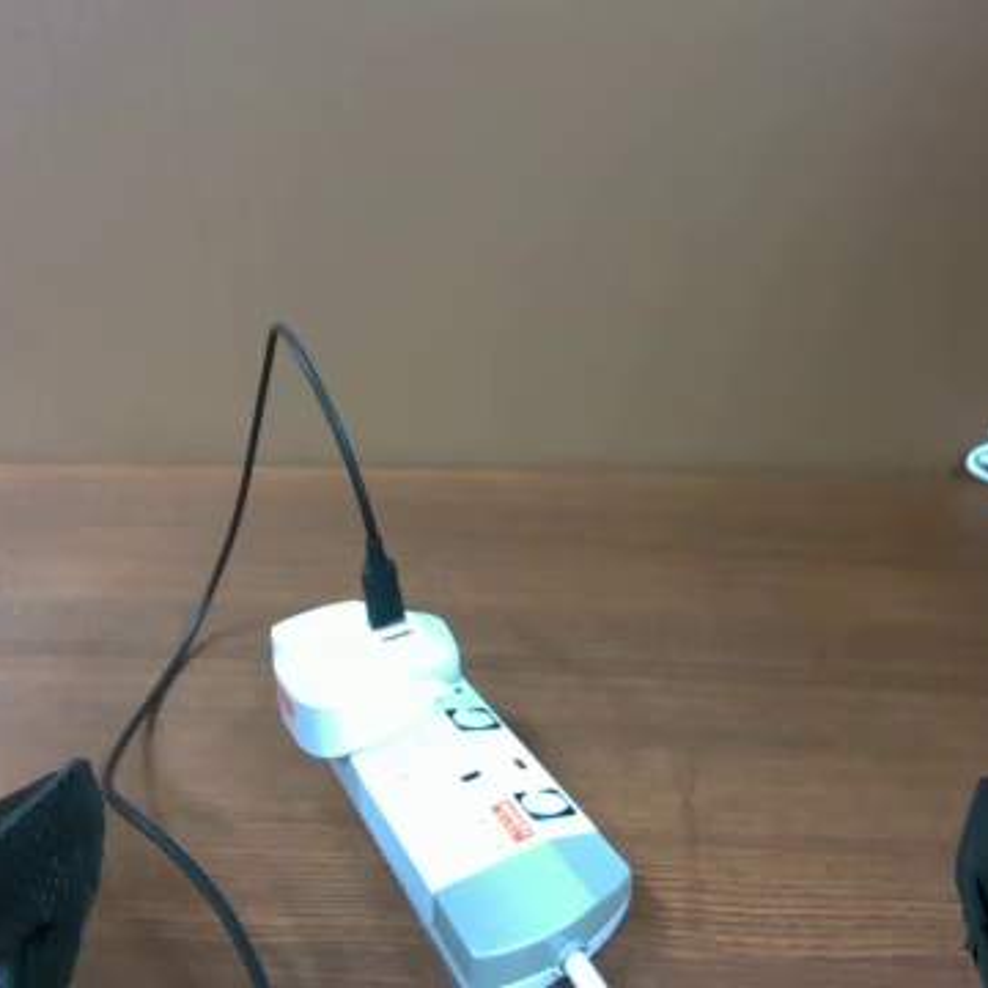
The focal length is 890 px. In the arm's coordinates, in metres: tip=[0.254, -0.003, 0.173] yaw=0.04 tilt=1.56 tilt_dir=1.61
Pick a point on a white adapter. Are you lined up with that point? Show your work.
White adapter: pixel (514, 874)
Spot straight below the gripper: below the picture
Error right in the picture ≈ -0.005 m
Error up in the picture ≈ 0.137 m
Picture right, in the arm's axes = (cos(yaw), sin(yaw)) = (cos(0.04), sin(0.04)) = (0.999, 0.040)
Picture up, in the arm's axes = (-sin(yaw), cos(yaw)) = (-0.040, 0.999)
Move = error right × picture right + error up × picture up = -0.005 × (0.999, 0.040) + 0.137 × (-0.040, 0.999) = (-0.010, 0.137) m
Target = tip + move = (0.254, -0.003) + (-0.010, 0.137) = (0.244, 0.134) m
Distance to move = √((-0.010)² + 0.137²) = 0.137 m
Lined up (within 0.02 m)? 0.137 ≥ 0.02, so no
